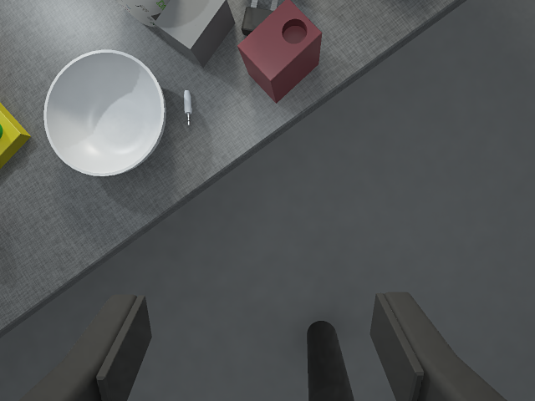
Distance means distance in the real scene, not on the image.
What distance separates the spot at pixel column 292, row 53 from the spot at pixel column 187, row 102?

Approximately 13.6cm

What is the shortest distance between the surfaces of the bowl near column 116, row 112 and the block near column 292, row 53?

Approximately 8.9cm

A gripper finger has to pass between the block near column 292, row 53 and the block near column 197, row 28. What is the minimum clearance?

Approximately 4.7cm

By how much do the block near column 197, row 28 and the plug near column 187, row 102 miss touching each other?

Approximately 3.1cm

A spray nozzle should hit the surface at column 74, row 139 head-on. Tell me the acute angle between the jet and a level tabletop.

Approximately 42°

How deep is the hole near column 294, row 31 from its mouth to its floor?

Approximately 1.2cm

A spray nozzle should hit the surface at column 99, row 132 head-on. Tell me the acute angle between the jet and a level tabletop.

Approximately 88°

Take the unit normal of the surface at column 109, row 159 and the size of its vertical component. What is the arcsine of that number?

Approximately 52°

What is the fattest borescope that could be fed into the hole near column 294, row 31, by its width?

Approximately 2.3cm

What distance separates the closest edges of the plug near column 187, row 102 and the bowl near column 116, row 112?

Approximately 2.3cm

